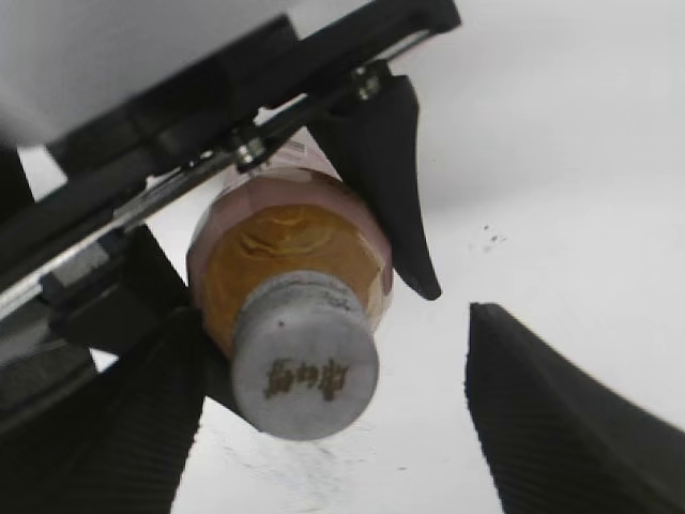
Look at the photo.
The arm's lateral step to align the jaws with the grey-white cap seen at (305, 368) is 0.3 in to the left.
